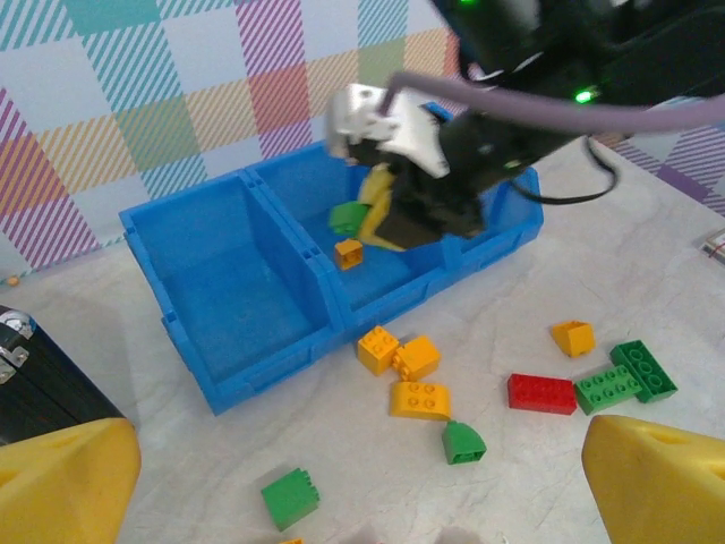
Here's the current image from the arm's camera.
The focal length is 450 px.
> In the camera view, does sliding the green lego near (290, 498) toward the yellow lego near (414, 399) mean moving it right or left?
Right
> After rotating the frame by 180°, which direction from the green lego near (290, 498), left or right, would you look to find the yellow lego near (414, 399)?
Left
